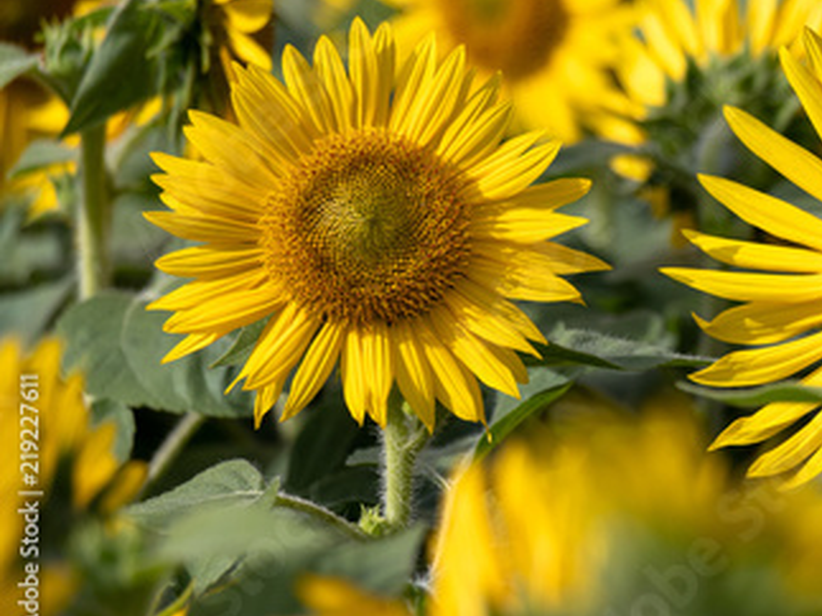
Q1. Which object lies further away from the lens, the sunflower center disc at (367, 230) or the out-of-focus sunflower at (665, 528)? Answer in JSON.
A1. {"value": "sunflower center disc"}

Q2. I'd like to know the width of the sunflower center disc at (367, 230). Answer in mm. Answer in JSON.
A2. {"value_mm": 67}

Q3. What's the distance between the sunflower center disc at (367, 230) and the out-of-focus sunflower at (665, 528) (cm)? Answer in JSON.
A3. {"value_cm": 29.4}

